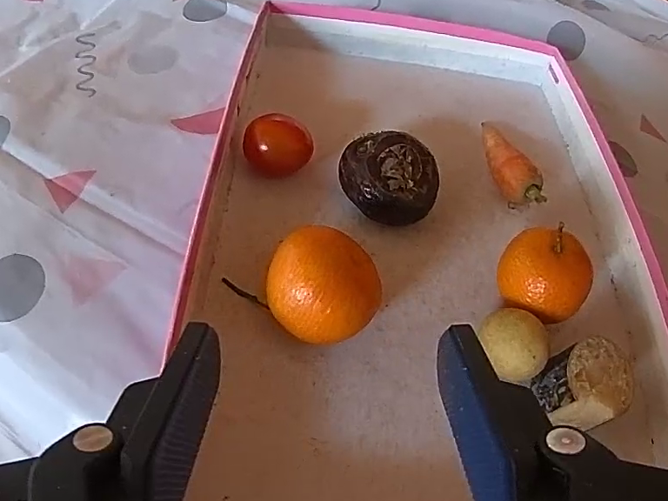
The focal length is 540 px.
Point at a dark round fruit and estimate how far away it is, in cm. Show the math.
Location: (388, 178)
Endpoints: (338, 179), (439, 179)
Size in pixels = 439 - 338 = 101 px
Actual size ≈ 4.3 cm
Depth = focal length * actual size / size in pixels = 540 * 4.3 / 101 = 23.0 cm
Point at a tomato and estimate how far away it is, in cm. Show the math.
Location: (277, 143)
Endpoints: (241, 146), (314, 146)
Size in pixels = 314 - 241 = 73 px
Actual size ≈ 3.2 cm
Depth = focal length * actual size / size in pixels = 540 * 3.2 / 73 = 23.7 cm
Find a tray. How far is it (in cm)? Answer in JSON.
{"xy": [210, 198], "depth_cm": 20.2}
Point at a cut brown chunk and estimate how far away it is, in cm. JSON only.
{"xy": [592, 377], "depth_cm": 16.6}
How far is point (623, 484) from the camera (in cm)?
6.2
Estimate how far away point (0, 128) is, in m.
0.249
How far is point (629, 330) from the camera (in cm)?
20.6
